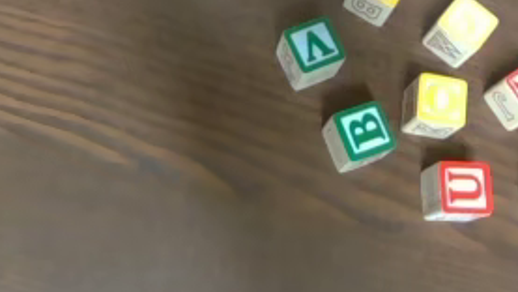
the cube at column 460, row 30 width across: 0.040 m
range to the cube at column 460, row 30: 0.377 m
